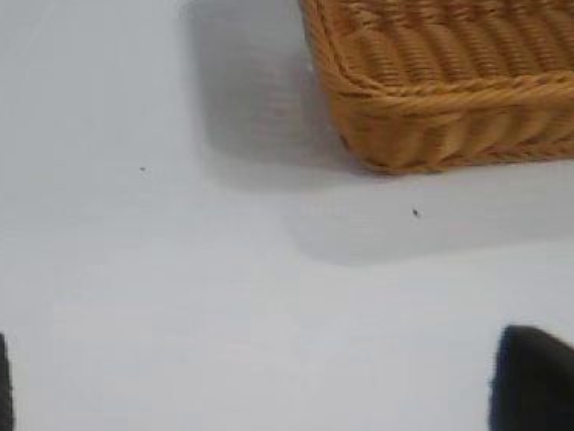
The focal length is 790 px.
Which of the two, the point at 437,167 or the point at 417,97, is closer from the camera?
the point at 417,97

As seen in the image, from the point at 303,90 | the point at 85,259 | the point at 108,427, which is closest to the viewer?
the point at 108,427

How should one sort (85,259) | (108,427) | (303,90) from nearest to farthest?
(108,427), (85,259), (303,90)

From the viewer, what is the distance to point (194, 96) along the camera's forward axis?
47.8 cm

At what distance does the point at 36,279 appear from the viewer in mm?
387

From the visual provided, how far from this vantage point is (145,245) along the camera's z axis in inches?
15.90

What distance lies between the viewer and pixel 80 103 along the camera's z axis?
0.47 m

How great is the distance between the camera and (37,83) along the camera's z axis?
1.556ft

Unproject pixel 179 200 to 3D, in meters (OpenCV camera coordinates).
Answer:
(-0.058, -0.008, 0.423)

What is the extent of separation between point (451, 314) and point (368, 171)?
0.316ft

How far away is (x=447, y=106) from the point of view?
367 mm

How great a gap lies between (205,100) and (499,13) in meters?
0.20

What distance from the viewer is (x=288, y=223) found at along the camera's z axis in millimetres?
418

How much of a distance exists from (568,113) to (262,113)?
0.17m

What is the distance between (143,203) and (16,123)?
3.79 inches

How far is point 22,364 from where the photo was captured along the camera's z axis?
1.174 feet

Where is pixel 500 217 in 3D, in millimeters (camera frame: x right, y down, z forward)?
(114, 1, 429)

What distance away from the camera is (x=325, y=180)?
0.44 metres

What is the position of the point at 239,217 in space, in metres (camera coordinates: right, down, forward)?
(-0.025, 0.001, 0.419)

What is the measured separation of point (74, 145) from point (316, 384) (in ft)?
0.64

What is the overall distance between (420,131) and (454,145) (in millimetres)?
33

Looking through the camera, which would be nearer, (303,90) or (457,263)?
(457,263)
